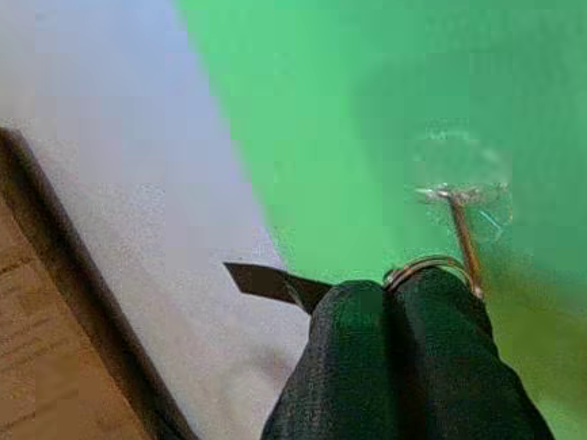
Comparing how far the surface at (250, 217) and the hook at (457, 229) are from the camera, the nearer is the hook at (457, 229).
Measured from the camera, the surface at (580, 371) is 10.2 centimeters away.
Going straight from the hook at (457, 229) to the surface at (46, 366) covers 57.3 centimeters.
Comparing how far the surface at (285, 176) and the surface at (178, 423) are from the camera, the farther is the surface at (178, 423).
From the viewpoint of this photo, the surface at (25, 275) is 56.8 centimeters away.
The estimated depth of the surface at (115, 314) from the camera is 64.4 centimeters.
